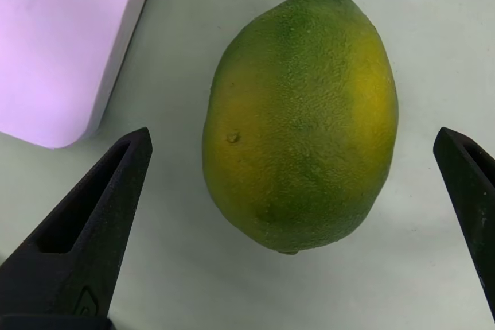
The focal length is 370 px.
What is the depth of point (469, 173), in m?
0.10
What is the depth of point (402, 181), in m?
0.16
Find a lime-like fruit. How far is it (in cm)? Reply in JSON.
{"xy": [300, 119], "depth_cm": 9.5}
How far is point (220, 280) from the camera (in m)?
0.16
